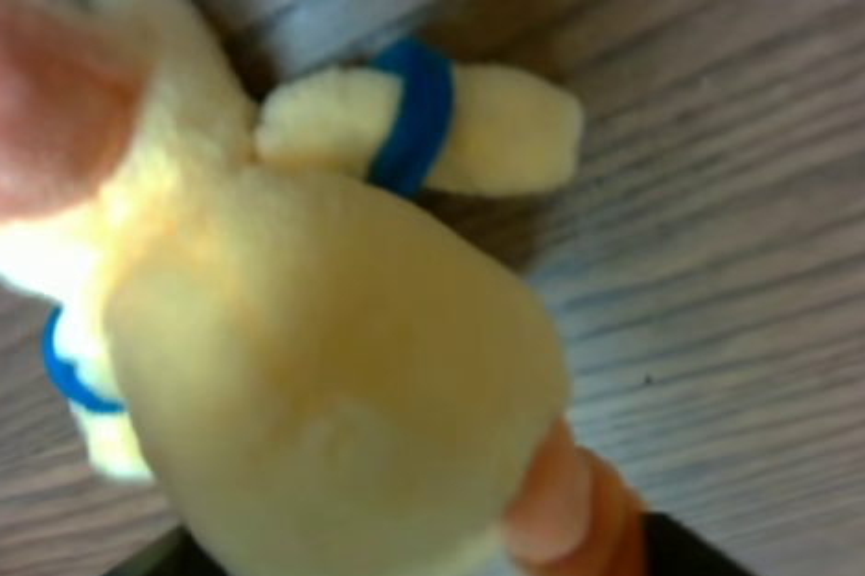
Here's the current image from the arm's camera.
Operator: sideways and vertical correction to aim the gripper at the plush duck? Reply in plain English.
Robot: 14mm left and 36mm up should do it.
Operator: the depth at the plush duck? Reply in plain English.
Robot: The camera is 74mm from the plush duck.
